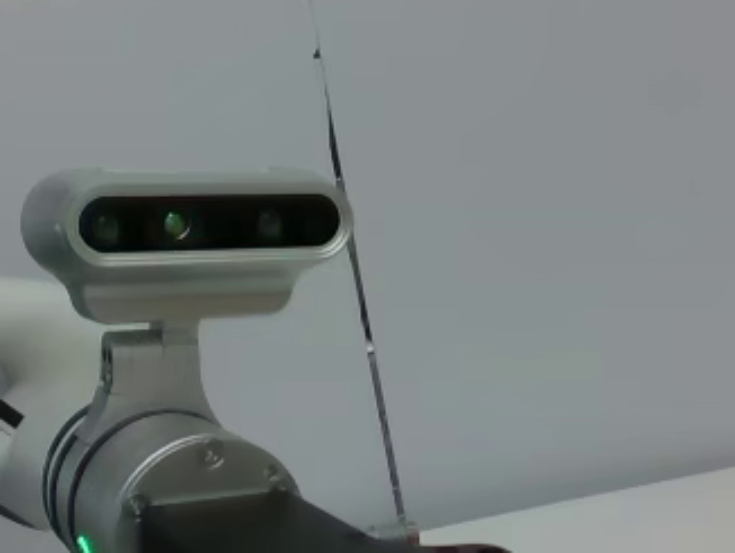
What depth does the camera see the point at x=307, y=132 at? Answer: 82.2 centimetres
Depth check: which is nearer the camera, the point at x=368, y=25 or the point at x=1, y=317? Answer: the point at x=1, y=317
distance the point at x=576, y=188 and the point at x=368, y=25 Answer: 16.0 centimetres
